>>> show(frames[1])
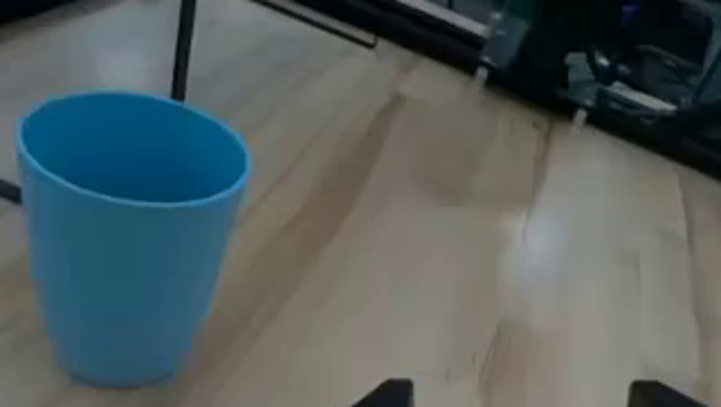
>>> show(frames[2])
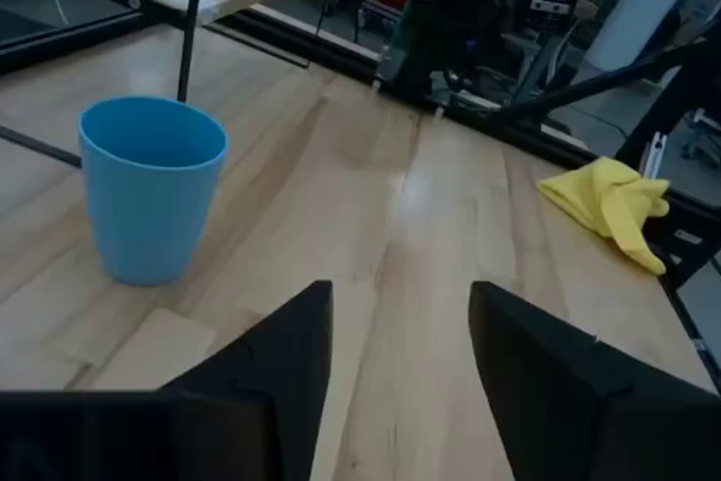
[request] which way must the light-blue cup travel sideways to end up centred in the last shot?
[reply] Right
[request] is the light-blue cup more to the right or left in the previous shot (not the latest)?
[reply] Left
